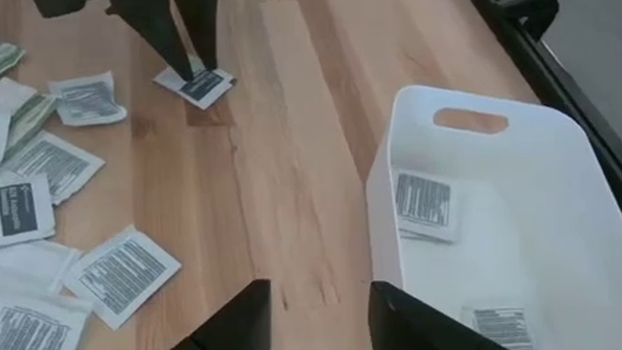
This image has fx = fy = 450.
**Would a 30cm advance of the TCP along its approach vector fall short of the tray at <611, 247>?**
nope

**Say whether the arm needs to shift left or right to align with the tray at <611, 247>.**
right

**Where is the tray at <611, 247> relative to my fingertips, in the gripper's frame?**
19.1cm right, 5.8cm down and 15.5cm forward

